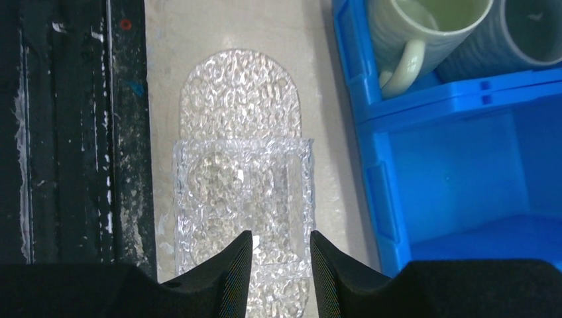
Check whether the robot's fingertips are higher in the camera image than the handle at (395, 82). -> no
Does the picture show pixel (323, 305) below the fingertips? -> yes
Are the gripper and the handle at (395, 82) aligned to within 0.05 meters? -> no
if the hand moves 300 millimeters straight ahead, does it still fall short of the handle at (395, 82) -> no
